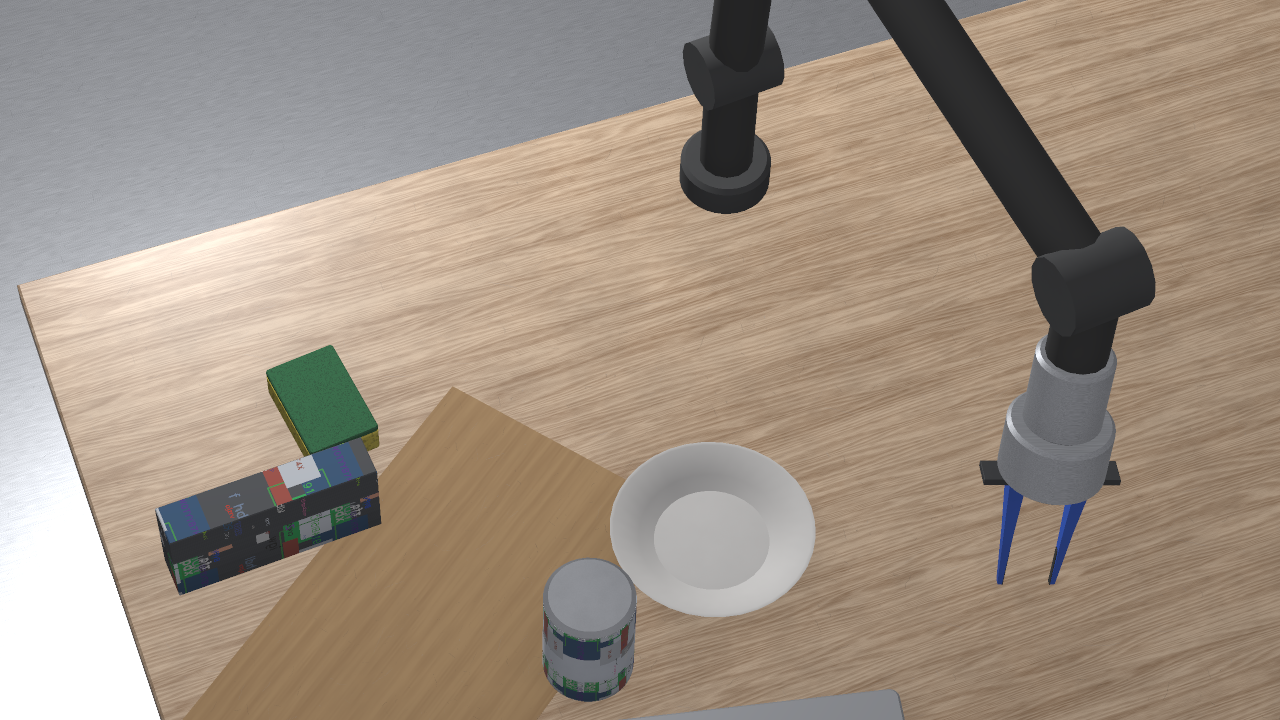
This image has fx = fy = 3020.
| depth of the plate at x=712, y=529 | 2.53 m |
| the can at x=589, y=629 observed depth | 2.35 m |
| line length the sponge at x=321, y=402 to the box at x=269, y=516 | 0.15 m |
| range the can at x=589, y=629 to the plate at x=712, y=529 | 0.22 m |
